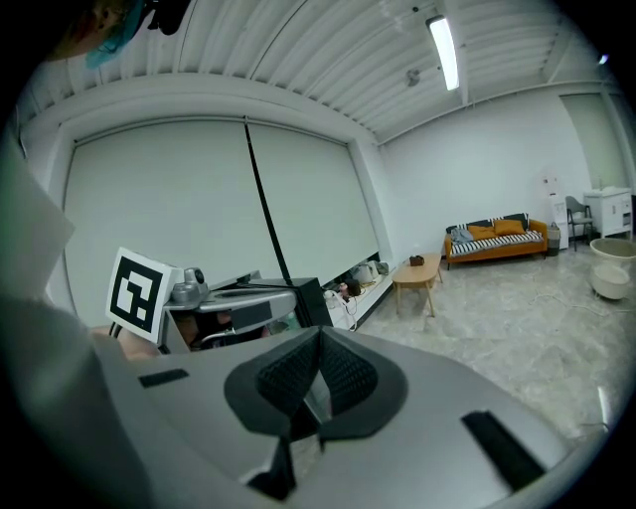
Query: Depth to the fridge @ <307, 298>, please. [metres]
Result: 0.18 m
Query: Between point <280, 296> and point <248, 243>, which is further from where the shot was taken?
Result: point <248, 243>
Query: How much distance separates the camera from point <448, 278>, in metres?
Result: 1.92 m
